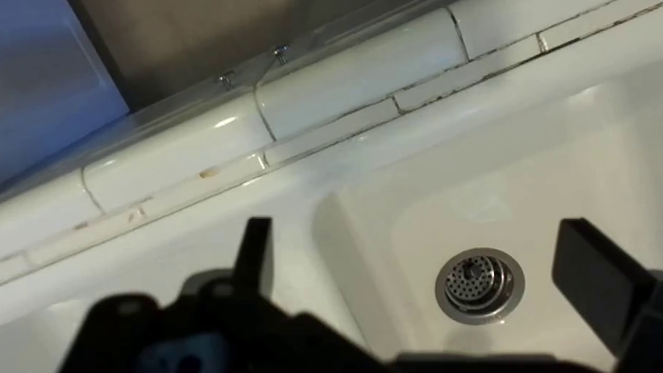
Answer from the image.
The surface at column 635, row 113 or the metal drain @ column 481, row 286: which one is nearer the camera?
The surface at column 635, row 113.
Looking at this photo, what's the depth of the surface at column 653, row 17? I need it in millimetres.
363 mm.
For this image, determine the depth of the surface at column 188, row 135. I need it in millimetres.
386 mm.
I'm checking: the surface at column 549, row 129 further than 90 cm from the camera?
No.
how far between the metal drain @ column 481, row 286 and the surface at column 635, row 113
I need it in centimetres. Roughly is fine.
27 cm.
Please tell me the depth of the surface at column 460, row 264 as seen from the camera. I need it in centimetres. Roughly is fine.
68 cm.
